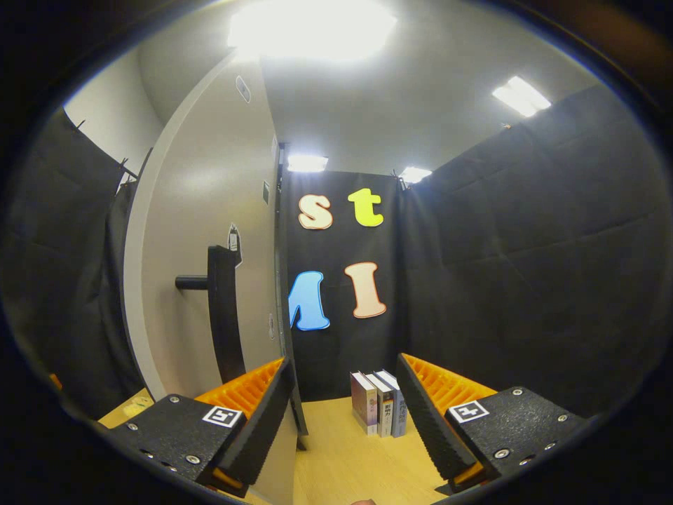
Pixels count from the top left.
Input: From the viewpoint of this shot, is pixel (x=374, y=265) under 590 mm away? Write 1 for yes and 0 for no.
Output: 0
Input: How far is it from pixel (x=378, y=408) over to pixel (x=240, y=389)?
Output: 568 mm
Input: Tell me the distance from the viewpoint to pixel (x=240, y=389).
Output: 90 mm
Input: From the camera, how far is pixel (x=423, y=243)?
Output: 1072 mm
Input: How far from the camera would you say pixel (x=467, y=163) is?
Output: 886 mm
